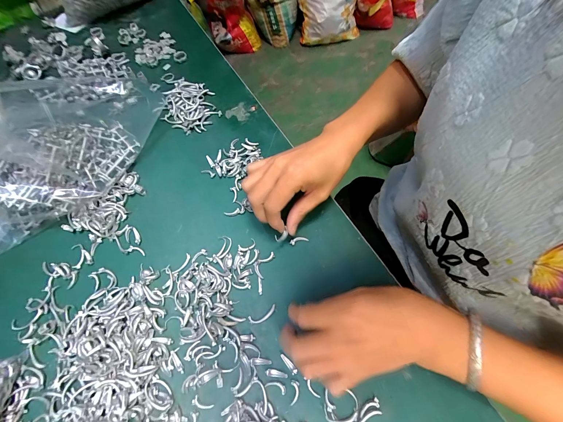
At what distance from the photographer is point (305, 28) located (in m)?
1.606

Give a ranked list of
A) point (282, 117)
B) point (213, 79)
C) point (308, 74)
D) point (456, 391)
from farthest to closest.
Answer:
point (308, 74), point (282, 117), point (213, 79), point (456, 391)

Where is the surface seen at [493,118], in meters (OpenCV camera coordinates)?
(0.142, -0.062, 0.177)

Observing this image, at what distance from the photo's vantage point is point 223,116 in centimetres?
38.4

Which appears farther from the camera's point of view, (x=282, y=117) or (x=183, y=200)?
(x=282, y=117)

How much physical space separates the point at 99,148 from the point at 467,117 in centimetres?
40.4

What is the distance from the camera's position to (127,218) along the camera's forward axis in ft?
1.051

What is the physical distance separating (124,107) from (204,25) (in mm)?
1531

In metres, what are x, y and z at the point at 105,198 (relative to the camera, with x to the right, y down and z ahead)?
(-0.219, -0.016, 0.329)

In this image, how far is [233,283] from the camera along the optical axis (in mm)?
280

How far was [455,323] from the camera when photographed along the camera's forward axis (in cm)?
20.6

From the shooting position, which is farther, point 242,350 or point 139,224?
point 139,224

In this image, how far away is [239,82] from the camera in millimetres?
407

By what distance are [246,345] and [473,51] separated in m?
0.309

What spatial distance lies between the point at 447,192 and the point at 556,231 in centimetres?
6.9

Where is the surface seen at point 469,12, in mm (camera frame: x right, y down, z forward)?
(148, -157, 207)

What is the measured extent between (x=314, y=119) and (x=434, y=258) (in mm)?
1036

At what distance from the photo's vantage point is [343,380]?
0.211m

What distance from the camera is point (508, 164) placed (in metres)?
0.174

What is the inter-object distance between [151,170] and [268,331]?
254 mm

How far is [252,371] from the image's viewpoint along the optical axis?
0.806 ft

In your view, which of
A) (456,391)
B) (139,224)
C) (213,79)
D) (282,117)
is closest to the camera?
(456,391)
